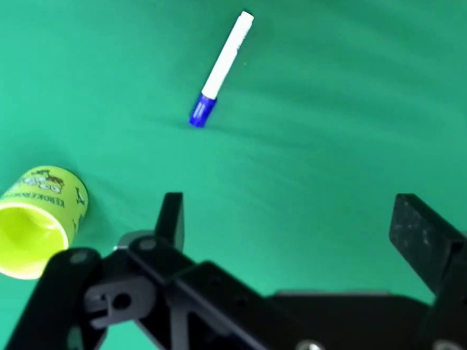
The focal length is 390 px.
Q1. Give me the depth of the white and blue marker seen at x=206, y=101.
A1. 42.8 centimeters

